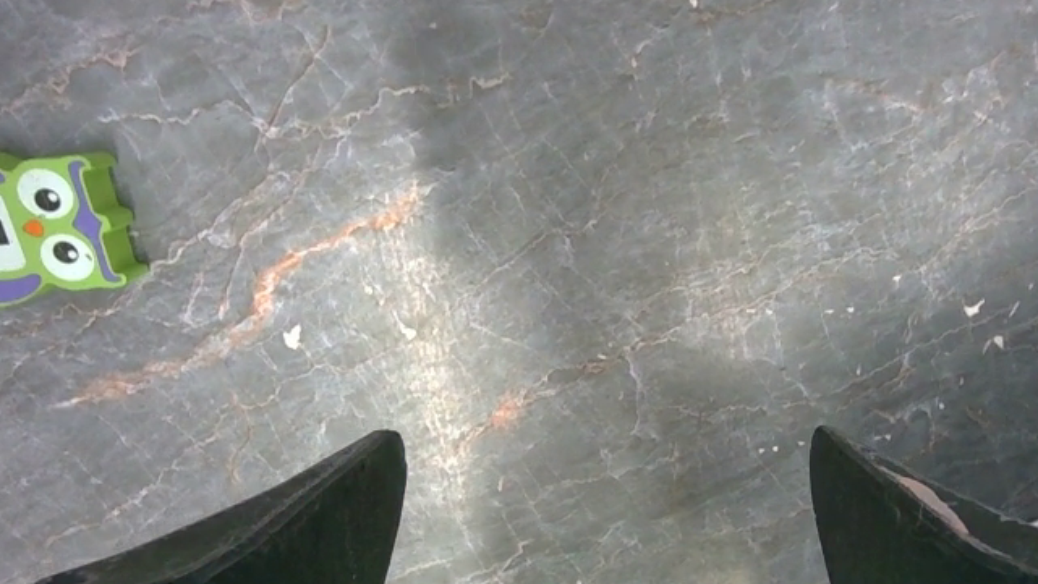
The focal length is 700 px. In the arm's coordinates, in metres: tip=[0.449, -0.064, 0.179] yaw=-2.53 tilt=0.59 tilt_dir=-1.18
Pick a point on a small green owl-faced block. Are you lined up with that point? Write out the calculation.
Small green owl-faced block: at (23, 222)
Spot straight below the gripper: (552, 285)
Offset right in the picture ≈ -0.189 m
Offset up in the picture ≈ 0.034 m
Picture right, in the arm's axes = (cos(yaw), sin(yaw)) = (cos(-2.53), sin(-2.53)) = (-0.819, -0.574)
Picture up, in the arm's axes = (-sin(yaw), cos(yaw)) = (0.574, -0.819)
Move = offset right × picture right + offset up × picture up = -0.189 × (-0.819, -0.574) + 0.034 × (0.574, -0.819) = (0.174, 0.081) m
New position = tip + move = (0.449, -0.064) + (0.174, 0.081) = (0.623, 0.017) m
Distance to move = √(0.174² + 0.081²) = 0.192 m
Lined up (within 0.02 m)? 0.192 ≥ 0.02, so no
